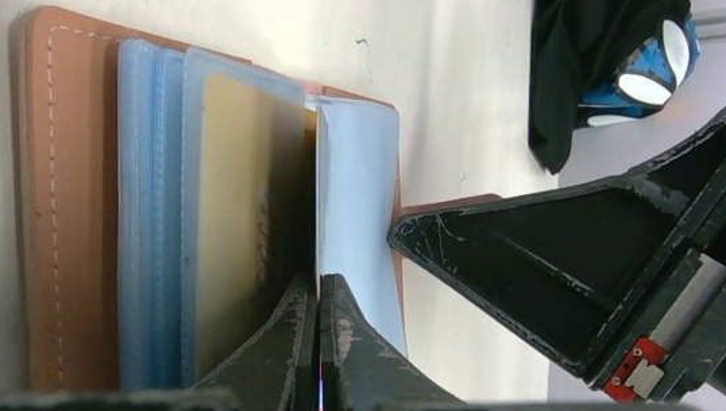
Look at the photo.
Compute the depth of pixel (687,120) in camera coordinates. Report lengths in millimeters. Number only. 719
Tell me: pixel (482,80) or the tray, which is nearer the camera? Not in frame
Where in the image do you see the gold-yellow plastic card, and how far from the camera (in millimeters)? (239,208), 128 mm
